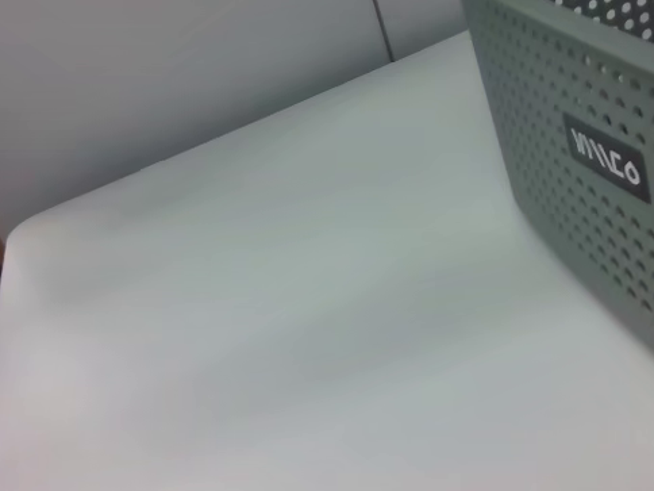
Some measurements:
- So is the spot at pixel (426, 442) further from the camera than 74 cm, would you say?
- No.
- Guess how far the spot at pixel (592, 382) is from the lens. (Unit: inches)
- Approx. 14.0 in.
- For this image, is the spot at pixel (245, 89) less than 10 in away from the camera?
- No.
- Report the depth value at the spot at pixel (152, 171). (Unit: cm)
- Approx. 70.4 cm.
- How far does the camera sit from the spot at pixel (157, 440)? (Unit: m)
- Approx. 0.423 m.
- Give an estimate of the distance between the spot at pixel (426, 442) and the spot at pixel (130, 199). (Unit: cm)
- Approx. 39.2 cm.
